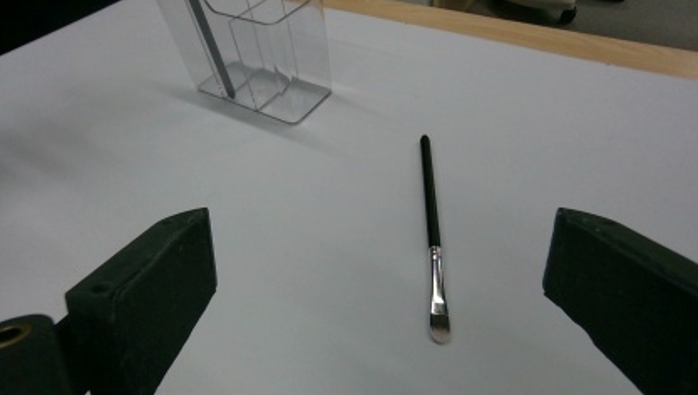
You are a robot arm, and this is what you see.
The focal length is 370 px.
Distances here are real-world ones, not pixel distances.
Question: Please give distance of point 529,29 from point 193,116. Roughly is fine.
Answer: 382 mm

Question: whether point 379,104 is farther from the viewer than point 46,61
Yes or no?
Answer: No

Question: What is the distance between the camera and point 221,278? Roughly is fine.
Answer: 216 mm

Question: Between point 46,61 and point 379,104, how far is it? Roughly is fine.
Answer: 394 mm

